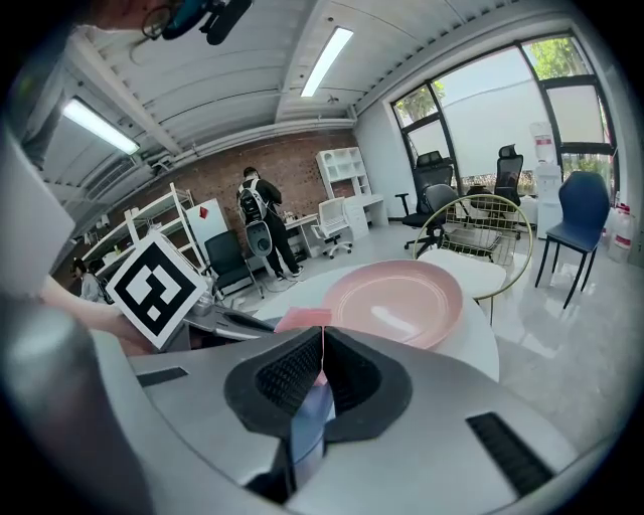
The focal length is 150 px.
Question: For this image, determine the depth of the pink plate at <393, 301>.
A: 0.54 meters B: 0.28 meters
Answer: B

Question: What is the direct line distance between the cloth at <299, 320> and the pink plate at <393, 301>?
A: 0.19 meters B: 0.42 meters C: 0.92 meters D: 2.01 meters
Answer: A

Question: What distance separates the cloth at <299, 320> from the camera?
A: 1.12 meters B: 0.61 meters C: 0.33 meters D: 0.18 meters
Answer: D

